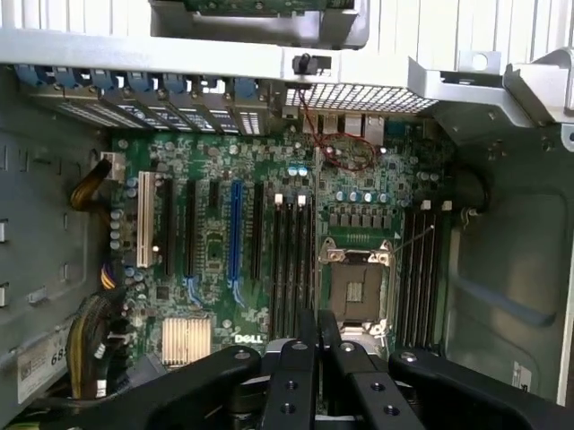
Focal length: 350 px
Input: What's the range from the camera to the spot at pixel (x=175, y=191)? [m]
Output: 0.326 m
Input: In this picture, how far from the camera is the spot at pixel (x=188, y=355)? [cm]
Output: 33.5 cm
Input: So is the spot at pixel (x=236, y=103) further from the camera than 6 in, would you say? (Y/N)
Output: Y
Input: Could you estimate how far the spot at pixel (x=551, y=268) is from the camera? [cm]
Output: 22.5 cm
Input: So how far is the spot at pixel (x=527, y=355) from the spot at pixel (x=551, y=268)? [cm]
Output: 6.5 cm
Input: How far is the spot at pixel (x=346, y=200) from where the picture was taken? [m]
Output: 0.335 m
